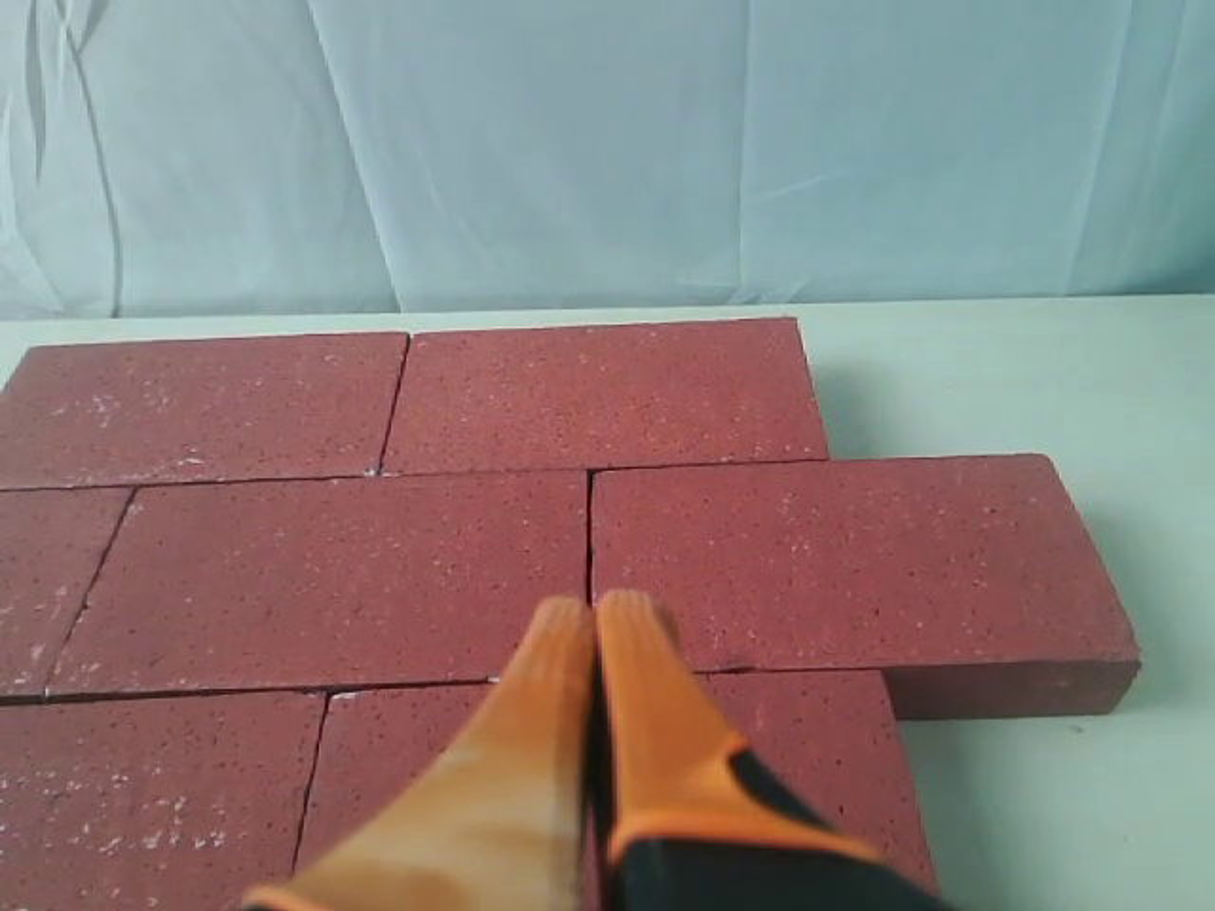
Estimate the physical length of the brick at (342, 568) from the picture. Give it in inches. 9.3 in
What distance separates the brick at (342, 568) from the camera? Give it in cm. 45.3 cm
